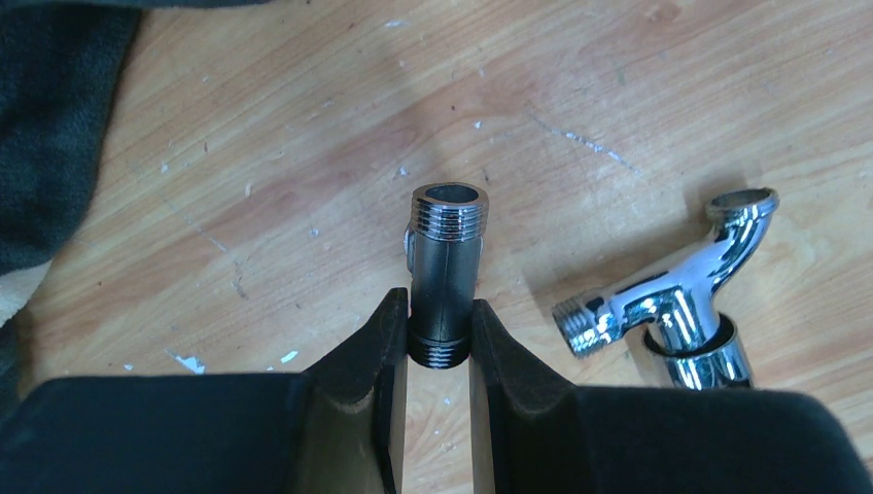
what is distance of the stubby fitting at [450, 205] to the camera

10.8cm

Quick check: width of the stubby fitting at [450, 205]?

1.8cm

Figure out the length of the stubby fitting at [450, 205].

5.3cm

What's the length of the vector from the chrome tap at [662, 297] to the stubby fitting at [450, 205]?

7.7cm

